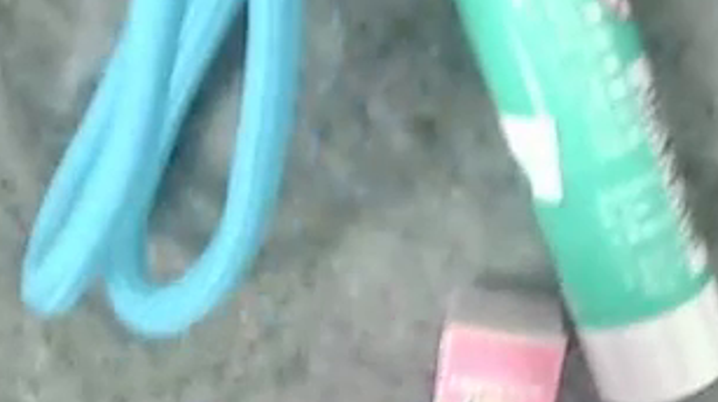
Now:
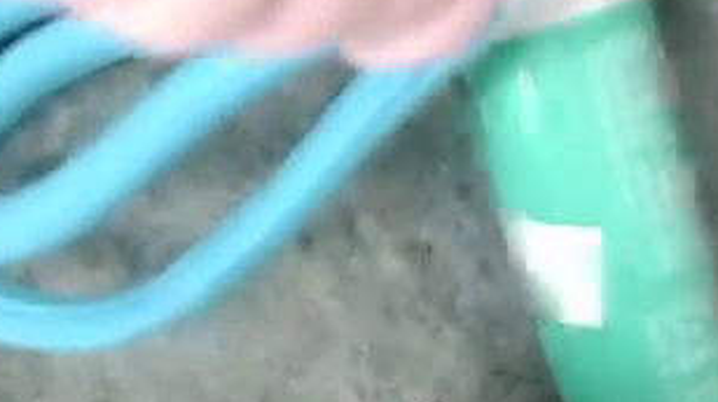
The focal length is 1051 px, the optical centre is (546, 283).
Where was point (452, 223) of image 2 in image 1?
[448, 98]
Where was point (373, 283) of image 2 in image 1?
[387, 161]
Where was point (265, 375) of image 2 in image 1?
[306, 253]
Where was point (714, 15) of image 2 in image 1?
out of view
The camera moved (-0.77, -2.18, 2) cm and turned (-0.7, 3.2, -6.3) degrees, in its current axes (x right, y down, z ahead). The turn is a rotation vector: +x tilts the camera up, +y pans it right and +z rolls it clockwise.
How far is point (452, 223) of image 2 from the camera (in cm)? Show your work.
Match in image 1: (448, 98)
Lens distortion: small
Without the rotation = (448, 98) rotated by (0.7, -3.2, 6.3) degrees = (410, 71)
Parallax in y = 71 - 223 = -152 px
Pixels from centre = 71 - 283 = -212 px
Depth = (focal length * move down - pixels from centre * move ahead) / parallax = (1051 * (-2.18) - (-212) * 2) / (-152) = (-2291.18 - (-424)) / (-152) = -1867.18 / (-152) = 12.3 cm
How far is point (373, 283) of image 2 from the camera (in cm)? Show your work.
Match in image 1: (387, 161)
Lens distortion: small
Without the rotation = (387, 161) rotated by (0.7, -3.2, 6.3) degrees = (341, 127)
Parallax in y = 127 - 283 = -156 px
Pixels from centre = 127 - 283 = -156 px
Depth = (focal length * move down - pixels from centre * move ahead) / parallax = (1051 * (-2.18) - (-156) * 2) / (-156) = (-2291.18 - (-312)) / (-156) = -1979.18 / (-156) = 12.7 cm
